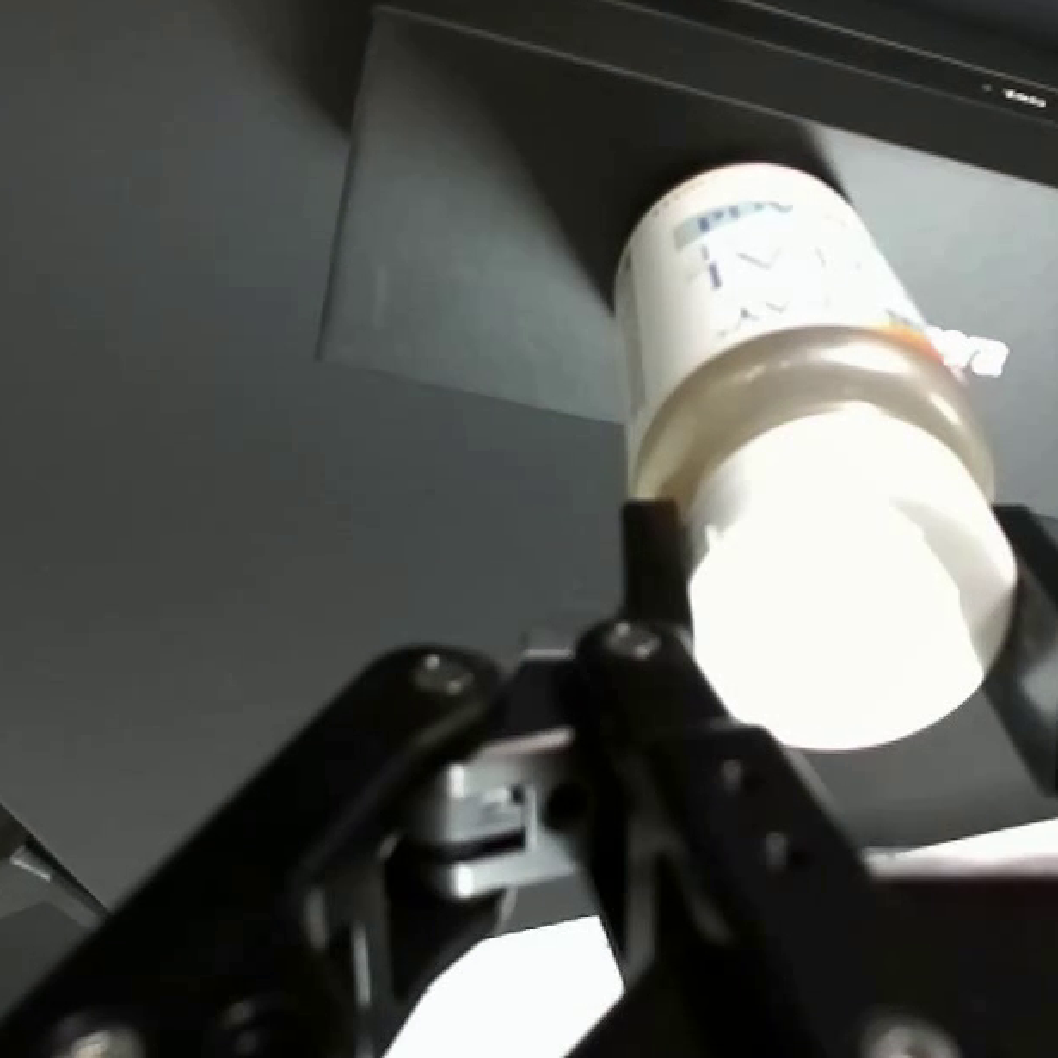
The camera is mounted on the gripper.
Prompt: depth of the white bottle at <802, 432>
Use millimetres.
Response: 157 mm

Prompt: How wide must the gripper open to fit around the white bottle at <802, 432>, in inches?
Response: 1.6 in

